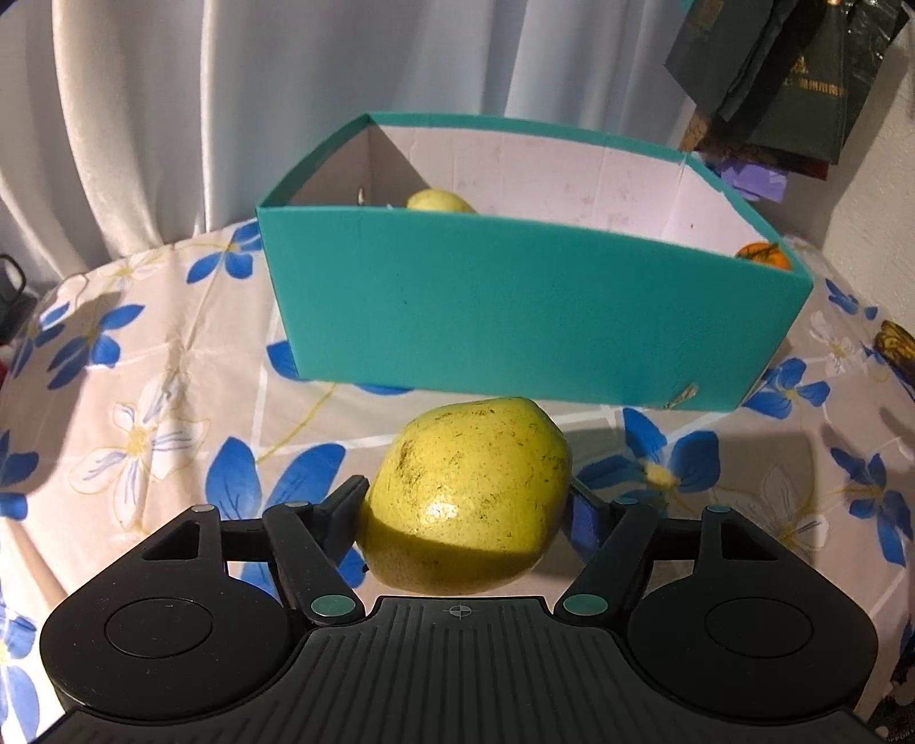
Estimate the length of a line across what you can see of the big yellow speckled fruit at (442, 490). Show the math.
True size ≈ 5.3 cm
Opposite edges: (375, 479), (562, 511)
Apparent size = √((562 - 375)² + (511 - 479)²) = 190 px
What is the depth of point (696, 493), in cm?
20.1
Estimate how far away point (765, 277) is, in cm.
16.4
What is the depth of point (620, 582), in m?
0.066
